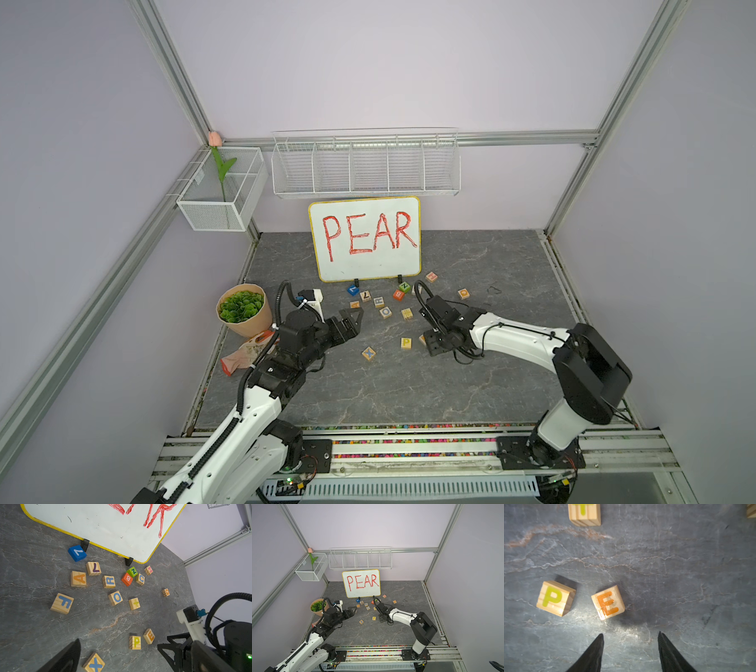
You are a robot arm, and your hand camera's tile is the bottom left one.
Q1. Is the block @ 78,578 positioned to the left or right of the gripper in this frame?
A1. Left

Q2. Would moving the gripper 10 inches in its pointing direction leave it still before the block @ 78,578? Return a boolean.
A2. False

